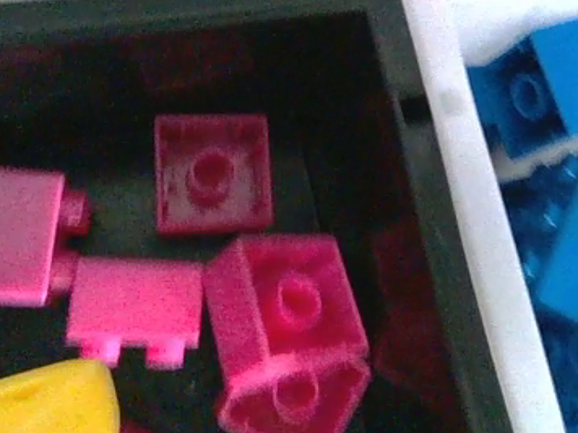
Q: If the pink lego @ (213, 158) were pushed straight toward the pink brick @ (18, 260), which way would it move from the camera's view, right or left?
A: Left
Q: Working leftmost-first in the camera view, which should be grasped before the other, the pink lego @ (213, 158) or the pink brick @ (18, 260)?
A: The pink brick
